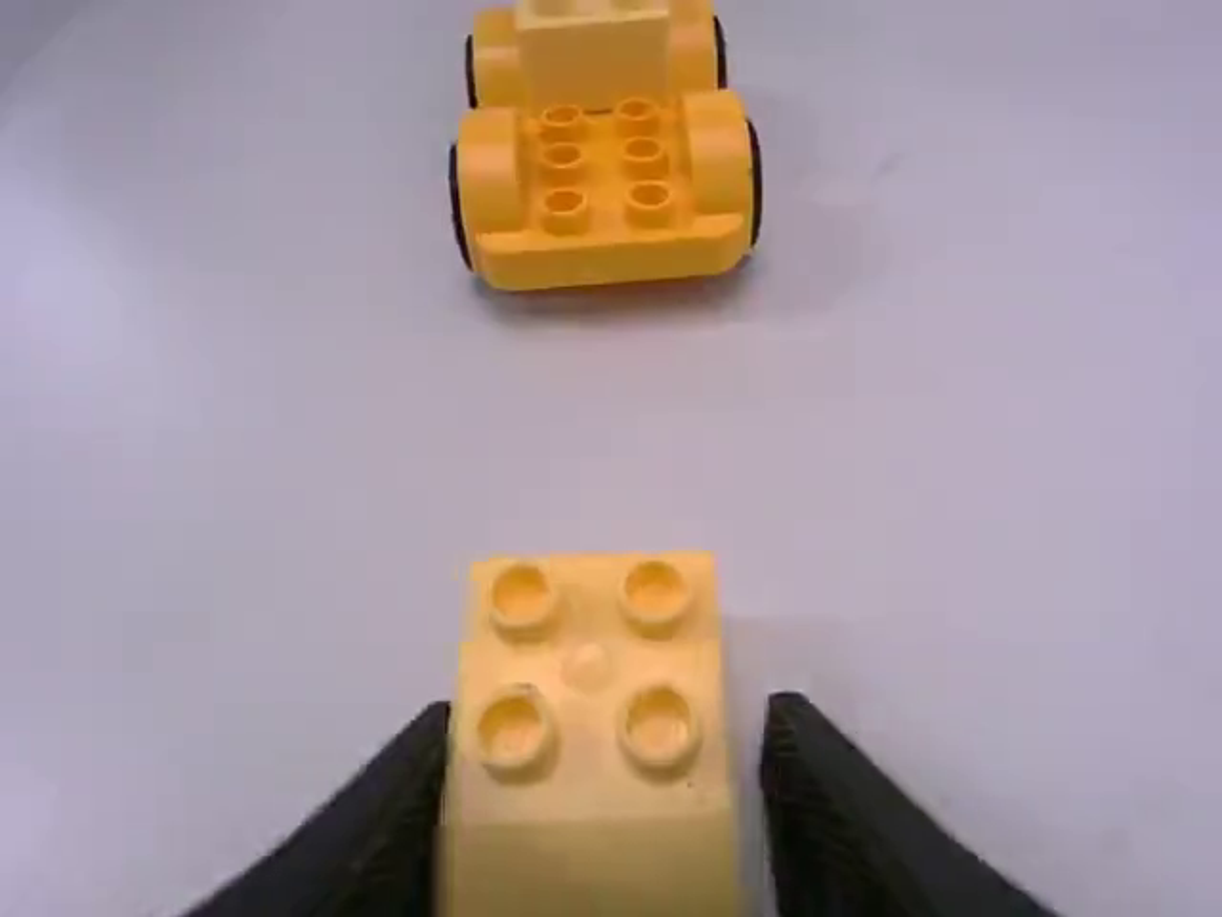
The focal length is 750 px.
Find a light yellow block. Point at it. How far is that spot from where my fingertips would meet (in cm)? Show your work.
Where the fingertips would meet: at (618, 741), depth ≈ 9.5 cm
Light yellow block: at (587, 807), depth ≈ 8.1 cm
Forward = object depth − fingertip depth = 8.1 − 9.5 = -1.4 cm
Right of the fingertips ≈ -0.4 cm
Down from the fingertips ≈ 0.2 cm
Straight-line distance = √(forward² + right² + down²) = √((-1.4)² + (-0.4)² + 0.2²) = 1.5 cm
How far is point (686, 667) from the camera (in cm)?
9.0
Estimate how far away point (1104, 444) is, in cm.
13.0
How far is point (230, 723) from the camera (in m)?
0.110
